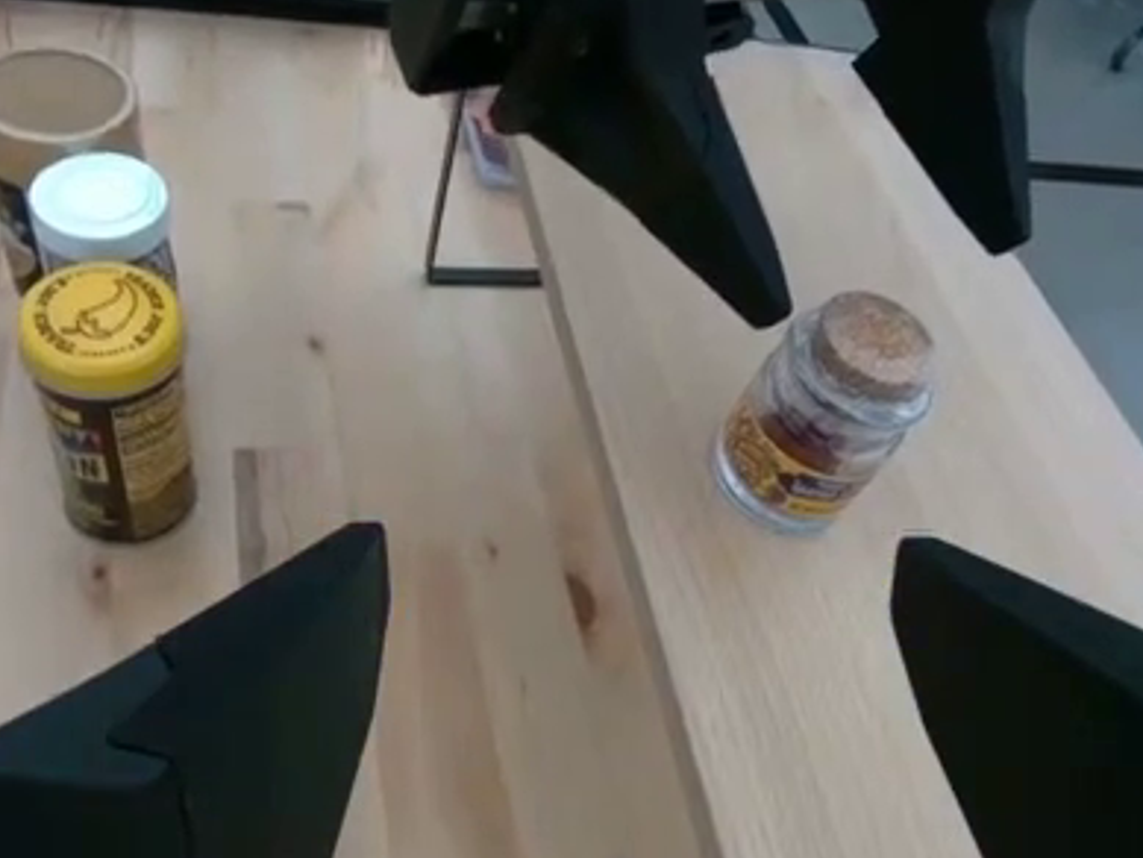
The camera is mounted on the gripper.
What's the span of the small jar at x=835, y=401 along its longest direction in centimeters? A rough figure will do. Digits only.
7
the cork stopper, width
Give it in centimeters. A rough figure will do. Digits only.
3
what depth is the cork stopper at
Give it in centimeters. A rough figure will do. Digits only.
23
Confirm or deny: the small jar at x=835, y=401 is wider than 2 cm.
Yep
